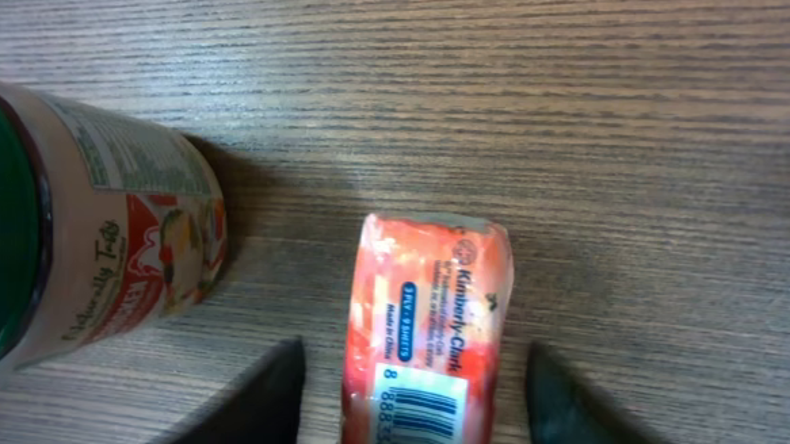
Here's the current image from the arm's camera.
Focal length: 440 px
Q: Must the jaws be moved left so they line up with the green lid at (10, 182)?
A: yes
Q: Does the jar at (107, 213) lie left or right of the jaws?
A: left
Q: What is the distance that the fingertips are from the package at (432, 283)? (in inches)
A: 1.1 inches
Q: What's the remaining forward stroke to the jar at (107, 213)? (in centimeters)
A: 1.3 centimeters
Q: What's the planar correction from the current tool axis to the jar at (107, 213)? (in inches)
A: 2.6 inches to the left, then 1.1 inches up
